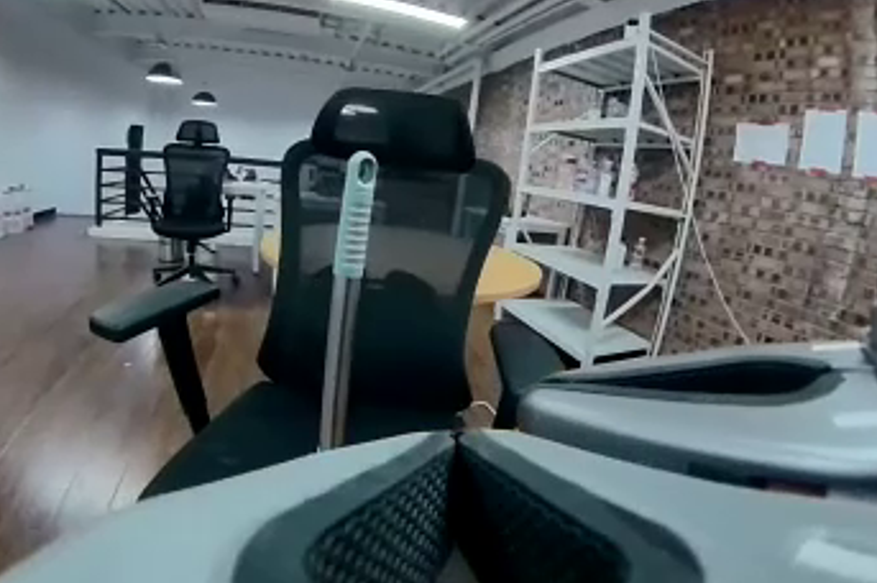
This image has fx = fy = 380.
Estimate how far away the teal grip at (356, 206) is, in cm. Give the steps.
Physical span ≈ 9.7 cm
Endpoints: (348, 276), (363, 152)
Apparent span = √((363 - 348)² + (276 - 152)²) = 125 px
Depth = focal length × physical span / apparent span = 380 × 9.7 / 125 = 29.5 cm
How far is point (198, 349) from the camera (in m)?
1.80
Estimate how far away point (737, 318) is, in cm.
172.8
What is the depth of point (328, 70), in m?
5.14
